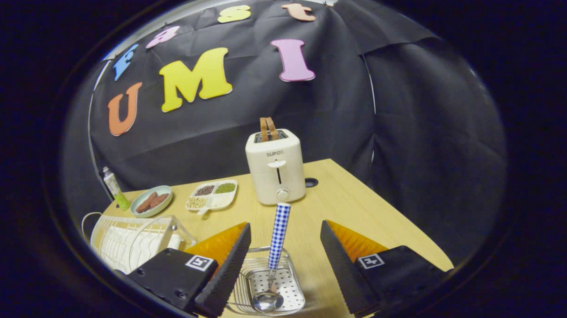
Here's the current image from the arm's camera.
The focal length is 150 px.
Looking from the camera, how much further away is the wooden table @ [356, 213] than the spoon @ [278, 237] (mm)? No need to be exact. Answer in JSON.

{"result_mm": 179}

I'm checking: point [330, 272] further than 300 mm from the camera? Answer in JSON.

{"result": false}

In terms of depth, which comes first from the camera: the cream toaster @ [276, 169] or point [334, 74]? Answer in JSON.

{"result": "cream toaster @ [276, 169]"}

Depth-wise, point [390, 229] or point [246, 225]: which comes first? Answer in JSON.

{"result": "point [246, 225]"}

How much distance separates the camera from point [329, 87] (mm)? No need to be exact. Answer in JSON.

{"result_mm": 614}

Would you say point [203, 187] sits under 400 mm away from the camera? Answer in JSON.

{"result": false}

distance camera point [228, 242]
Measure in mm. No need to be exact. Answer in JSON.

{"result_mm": 97}

